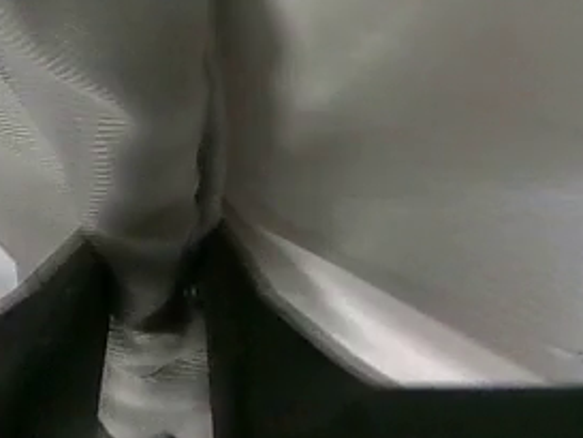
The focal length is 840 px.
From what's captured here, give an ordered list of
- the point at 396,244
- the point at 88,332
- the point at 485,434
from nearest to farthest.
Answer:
the point at 485,434, the point at 88,332, the point at 396,244

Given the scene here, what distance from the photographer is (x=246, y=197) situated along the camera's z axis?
0.144 meters

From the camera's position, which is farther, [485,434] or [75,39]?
[75,39]

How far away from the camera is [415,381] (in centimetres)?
18.0

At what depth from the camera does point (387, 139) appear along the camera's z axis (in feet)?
0.330

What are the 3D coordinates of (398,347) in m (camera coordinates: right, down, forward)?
(0.020, 0.024, 0.166)

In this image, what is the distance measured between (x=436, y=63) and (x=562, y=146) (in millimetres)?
14

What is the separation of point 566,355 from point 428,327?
0.092ft

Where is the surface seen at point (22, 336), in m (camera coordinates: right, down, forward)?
(-0.029, 0.013, 0.089)

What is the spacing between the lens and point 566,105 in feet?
0.252

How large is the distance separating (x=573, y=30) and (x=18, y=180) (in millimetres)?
142

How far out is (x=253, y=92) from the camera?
0.356 feet

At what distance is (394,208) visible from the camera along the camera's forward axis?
0.380 ft

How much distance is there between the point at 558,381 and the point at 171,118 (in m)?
0.071

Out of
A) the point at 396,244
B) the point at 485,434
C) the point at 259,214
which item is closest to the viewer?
the point at 485,434

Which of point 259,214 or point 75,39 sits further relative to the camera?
point 259,214

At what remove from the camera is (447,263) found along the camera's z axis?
121 millimetres

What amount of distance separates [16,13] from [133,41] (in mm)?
17

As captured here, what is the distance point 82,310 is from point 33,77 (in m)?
0.034

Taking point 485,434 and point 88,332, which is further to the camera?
point 88,332

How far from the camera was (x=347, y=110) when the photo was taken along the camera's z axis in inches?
3.92

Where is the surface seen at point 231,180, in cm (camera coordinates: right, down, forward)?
(-1.0, -0.7, 14.0)

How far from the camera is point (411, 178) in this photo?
105mm
